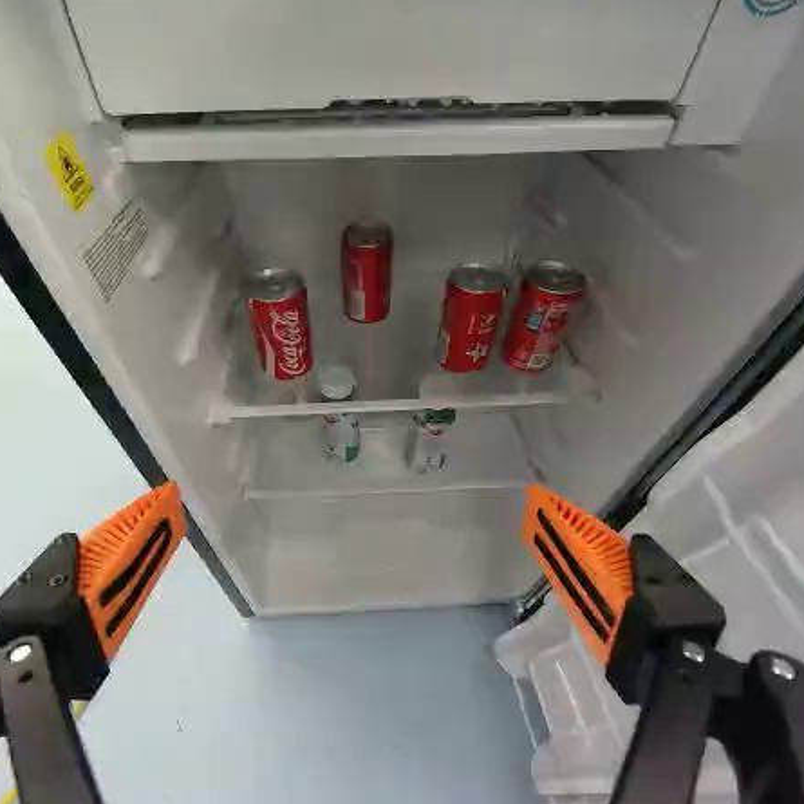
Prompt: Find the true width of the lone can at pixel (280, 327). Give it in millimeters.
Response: 55 millimeters

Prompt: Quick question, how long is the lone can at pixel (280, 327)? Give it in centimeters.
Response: 11.1 centimeters

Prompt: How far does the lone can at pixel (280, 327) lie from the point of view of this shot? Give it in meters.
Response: 0.407 meters

